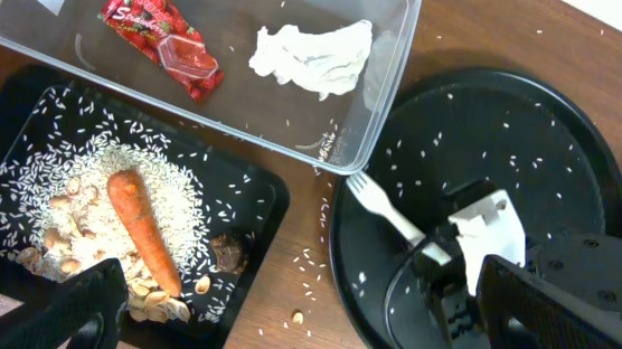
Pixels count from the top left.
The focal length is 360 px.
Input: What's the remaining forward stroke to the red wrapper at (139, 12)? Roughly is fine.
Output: 314mm
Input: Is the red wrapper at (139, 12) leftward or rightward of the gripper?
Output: Left
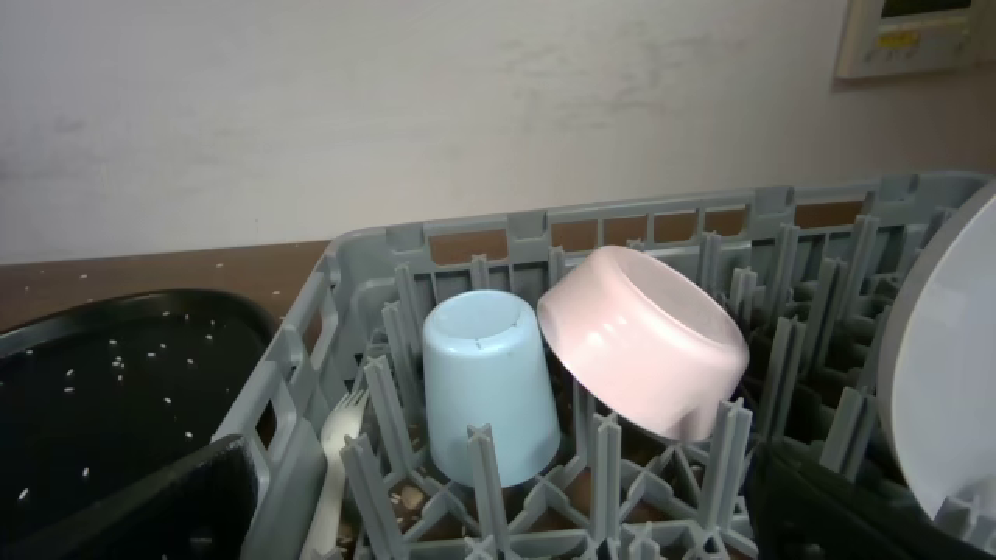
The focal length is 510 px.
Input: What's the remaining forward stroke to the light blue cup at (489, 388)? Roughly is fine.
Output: 125mm
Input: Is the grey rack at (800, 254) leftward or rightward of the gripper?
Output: Right
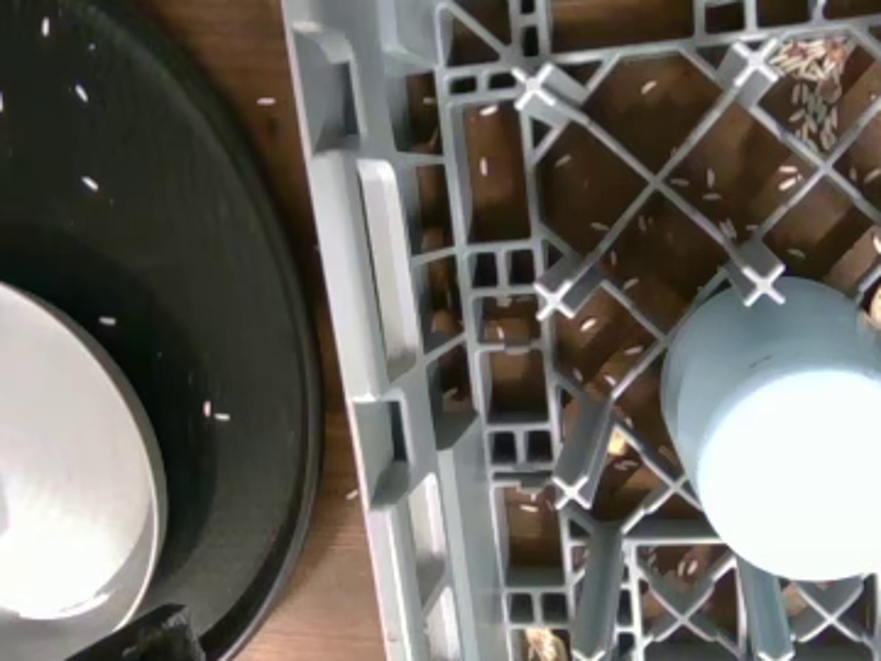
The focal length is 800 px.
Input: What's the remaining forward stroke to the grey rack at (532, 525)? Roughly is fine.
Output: 193mm
